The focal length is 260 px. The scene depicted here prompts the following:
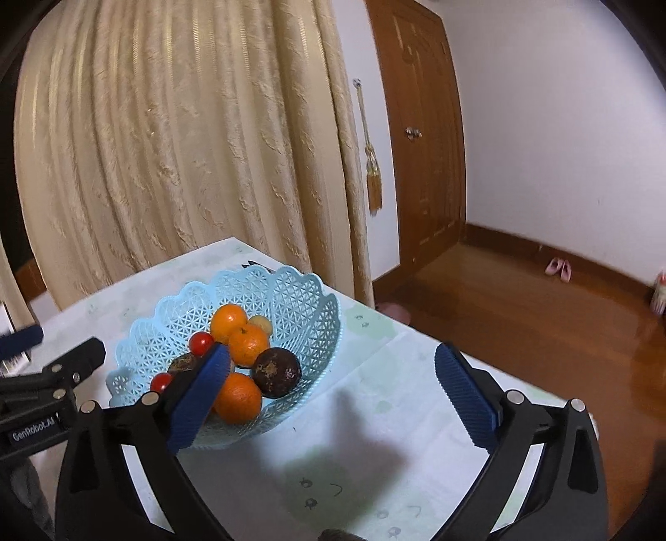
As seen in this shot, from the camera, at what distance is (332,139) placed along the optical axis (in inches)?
32.58

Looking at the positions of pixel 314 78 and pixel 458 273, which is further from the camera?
pixel 458 273

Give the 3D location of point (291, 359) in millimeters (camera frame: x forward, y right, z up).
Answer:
(182, -29, -65)

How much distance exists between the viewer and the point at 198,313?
0.259 meters

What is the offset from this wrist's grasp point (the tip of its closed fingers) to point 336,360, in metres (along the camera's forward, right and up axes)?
(0.084, 0.005, -0.039)

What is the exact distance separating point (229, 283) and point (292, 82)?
79.8 centimetres

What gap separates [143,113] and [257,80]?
1.240ft

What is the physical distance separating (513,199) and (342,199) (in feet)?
5.379

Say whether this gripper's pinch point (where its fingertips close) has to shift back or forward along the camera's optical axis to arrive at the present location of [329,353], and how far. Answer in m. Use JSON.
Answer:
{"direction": "forward", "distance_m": 0.035}

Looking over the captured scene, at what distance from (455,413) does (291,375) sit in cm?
12.3

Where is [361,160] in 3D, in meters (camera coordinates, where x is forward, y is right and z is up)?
(1.132, 0.151, 0.536)

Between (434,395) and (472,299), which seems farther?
(472,299)

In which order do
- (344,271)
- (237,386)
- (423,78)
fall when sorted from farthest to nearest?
(423,78), (344,271), (237,386)

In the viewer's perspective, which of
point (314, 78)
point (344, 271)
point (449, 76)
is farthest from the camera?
point (449, 76)

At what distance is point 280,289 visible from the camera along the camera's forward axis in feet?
0.865

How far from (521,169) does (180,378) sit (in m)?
2.248

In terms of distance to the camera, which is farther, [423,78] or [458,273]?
[458,273]

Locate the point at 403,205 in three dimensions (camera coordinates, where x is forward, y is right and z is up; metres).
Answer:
(1.441, 0.437, 0.399)

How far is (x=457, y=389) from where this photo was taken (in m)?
0.081

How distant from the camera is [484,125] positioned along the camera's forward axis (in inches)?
60.76

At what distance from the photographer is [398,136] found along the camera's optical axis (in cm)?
125.5

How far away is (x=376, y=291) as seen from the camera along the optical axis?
4.900 feet

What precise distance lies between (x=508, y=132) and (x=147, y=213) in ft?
7.552

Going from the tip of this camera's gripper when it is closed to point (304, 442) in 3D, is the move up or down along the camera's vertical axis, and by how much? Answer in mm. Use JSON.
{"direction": "down", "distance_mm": 79}

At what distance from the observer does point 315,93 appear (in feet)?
2.397

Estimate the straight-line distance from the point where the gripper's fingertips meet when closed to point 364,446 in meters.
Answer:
0.080

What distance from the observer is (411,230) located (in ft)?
5.105
